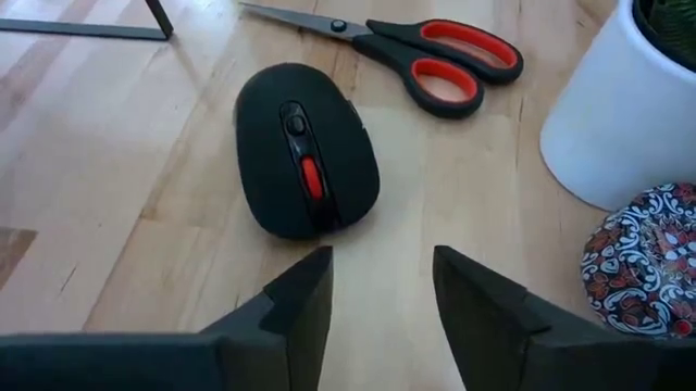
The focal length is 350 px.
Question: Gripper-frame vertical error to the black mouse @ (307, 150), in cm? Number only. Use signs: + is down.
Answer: -2.4

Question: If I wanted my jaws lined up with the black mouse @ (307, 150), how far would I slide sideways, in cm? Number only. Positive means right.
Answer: -2.9

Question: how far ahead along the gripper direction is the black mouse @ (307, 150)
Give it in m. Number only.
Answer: 0.052

